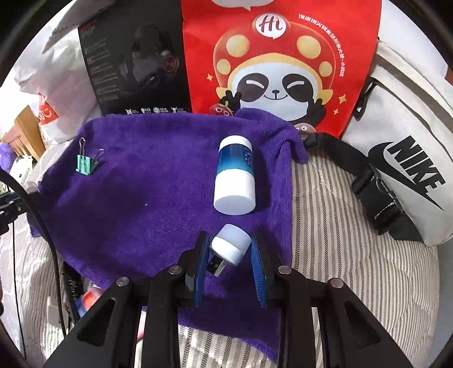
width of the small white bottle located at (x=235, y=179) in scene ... 3 cm.
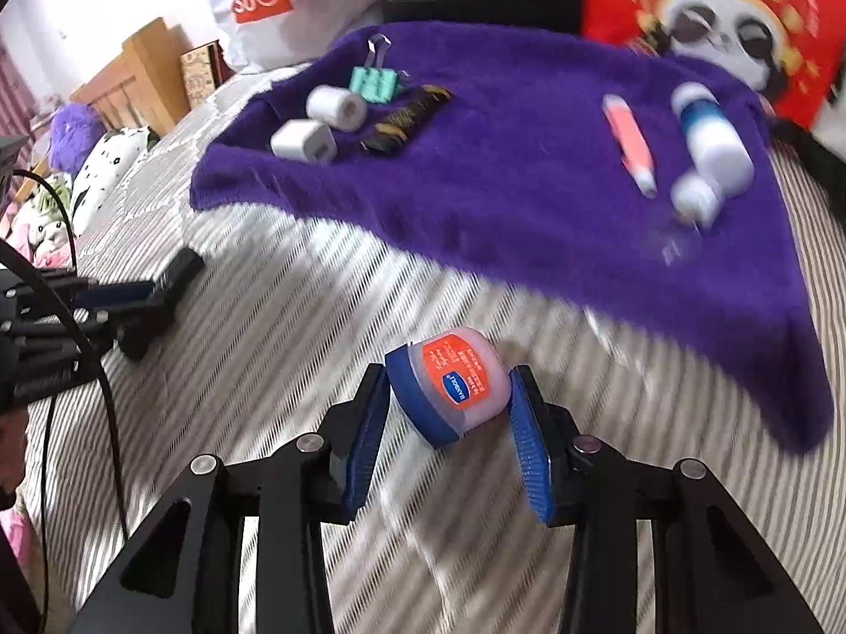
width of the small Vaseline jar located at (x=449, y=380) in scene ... 3 cm.
